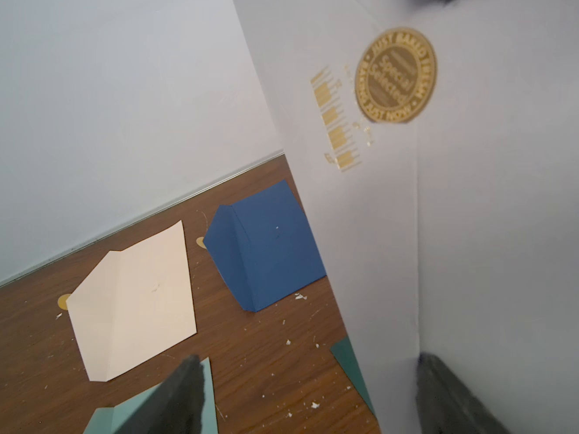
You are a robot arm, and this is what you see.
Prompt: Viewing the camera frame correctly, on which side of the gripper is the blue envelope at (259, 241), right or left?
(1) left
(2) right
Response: 1

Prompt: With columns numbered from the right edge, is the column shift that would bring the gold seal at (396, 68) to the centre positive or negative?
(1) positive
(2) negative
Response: 1

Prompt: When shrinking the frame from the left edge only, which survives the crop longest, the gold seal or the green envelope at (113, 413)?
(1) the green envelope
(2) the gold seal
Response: 2

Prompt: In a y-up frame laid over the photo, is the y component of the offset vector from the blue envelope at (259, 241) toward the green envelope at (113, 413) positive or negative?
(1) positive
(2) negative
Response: 2

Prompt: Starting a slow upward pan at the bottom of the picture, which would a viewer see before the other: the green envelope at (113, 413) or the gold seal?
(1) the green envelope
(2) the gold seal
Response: 1

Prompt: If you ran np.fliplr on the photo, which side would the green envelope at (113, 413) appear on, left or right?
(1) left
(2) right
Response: 2

